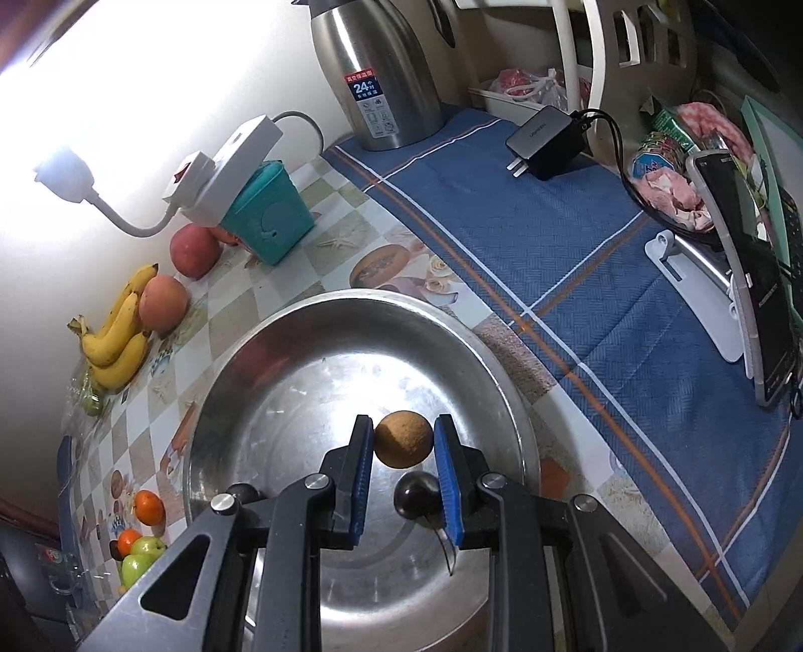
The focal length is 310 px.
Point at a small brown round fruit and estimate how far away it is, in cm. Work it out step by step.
Pixel: (402, 435)
Edges: (404, 410), (404, 468)
Size in the image = 468 - 410 = 58 px
Real size: about 2.5 cm
Depth = focal length * real size / size in the image = 310 * 2.5 / 58 = 13.4 cm
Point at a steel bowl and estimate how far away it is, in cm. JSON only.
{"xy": [339, 356], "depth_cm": 21.1}
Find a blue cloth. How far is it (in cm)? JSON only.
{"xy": [558, 248], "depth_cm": 19.7}
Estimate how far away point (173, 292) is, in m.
0.30
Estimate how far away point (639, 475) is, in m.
0.12
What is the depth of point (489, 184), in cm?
25.0
